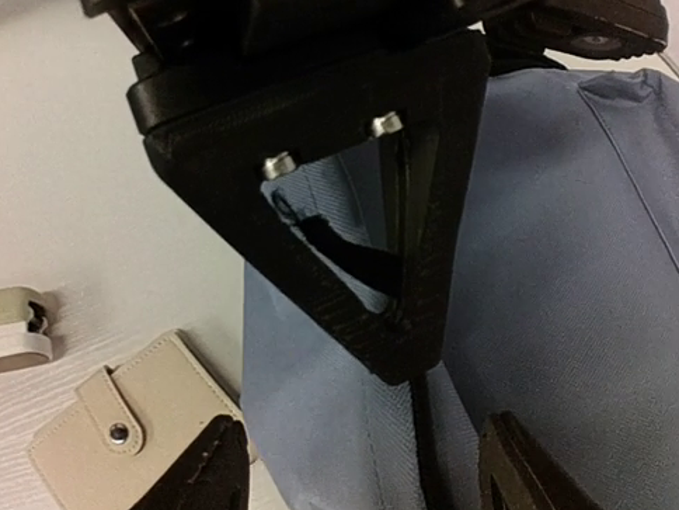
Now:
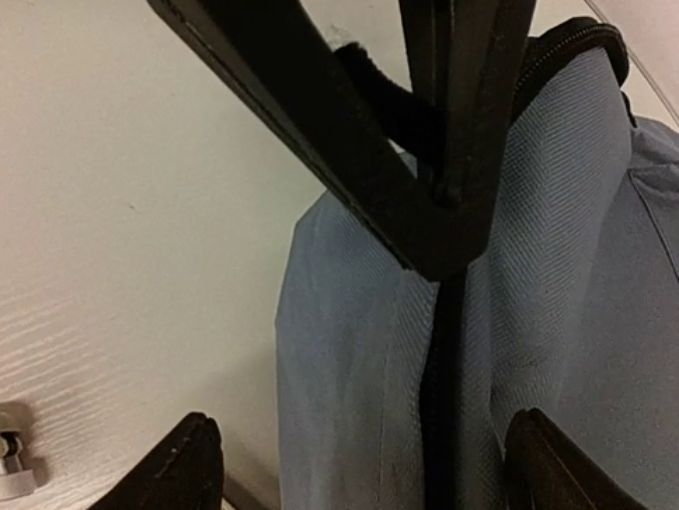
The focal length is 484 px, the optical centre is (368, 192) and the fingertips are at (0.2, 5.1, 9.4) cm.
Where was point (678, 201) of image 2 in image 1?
[628, 107]
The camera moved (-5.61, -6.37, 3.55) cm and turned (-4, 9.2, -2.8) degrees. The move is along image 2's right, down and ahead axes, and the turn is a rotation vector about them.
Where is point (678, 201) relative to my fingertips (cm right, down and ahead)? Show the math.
In image 1: (628, 107)
Lens distortion: too large to triangulate
Depth by eye: about 22.9 cm
Right of the camera: about 17.0 cm
Down from the camera: about 0.5 cm
Offset = (right, down, depth) - fingertips = (17.0, 0.5, 22.9) - (0.2, 5.1, 9.4) = (16.8, -4.6, 13.5) cm
Between the fingers? no
